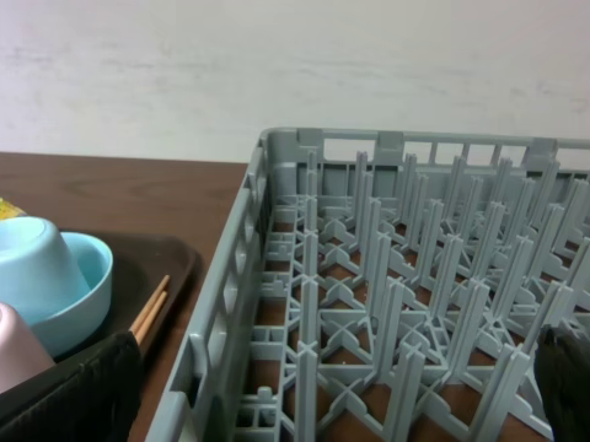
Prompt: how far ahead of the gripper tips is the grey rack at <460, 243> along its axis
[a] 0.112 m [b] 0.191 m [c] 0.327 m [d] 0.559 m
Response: [b] 0.191 m

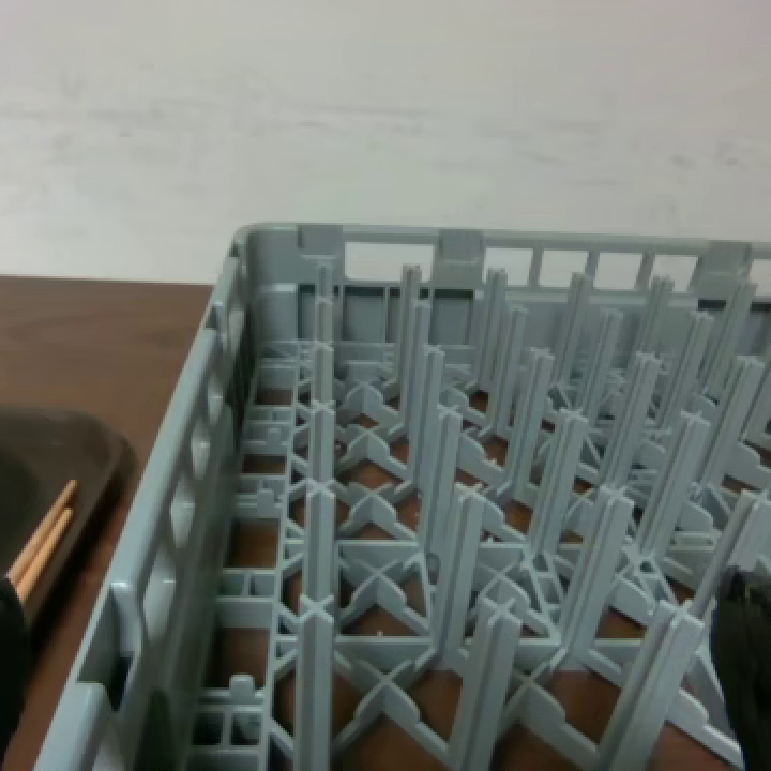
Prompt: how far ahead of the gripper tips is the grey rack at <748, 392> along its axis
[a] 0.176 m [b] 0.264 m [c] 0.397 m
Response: [b] 0.264 m

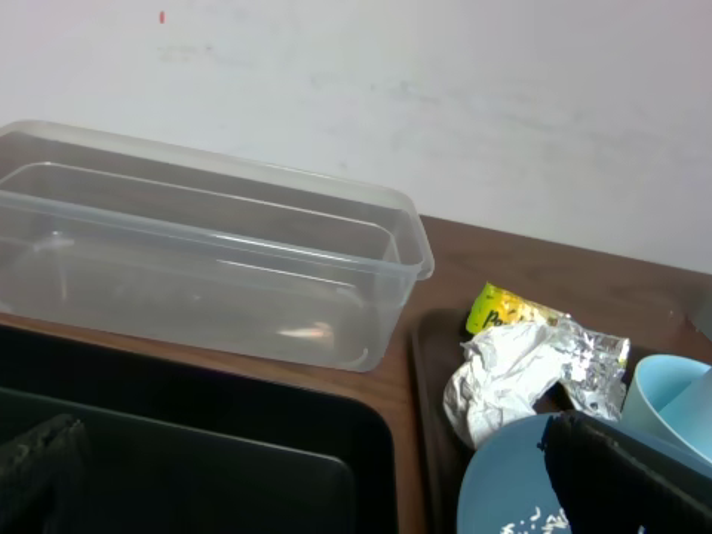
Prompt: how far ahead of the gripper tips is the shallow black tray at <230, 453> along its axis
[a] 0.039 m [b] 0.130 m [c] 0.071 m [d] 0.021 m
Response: [b] 0.130 m

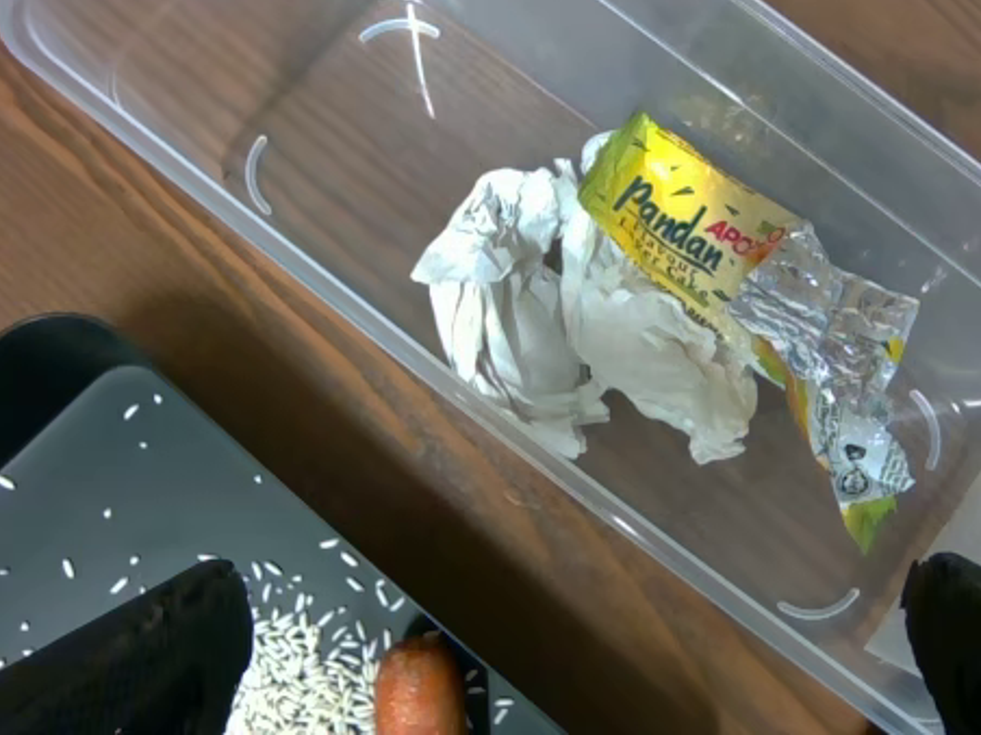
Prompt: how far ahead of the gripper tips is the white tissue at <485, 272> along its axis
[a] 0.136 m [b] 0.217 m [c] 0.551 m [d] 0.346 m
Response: [a] 0.136 m

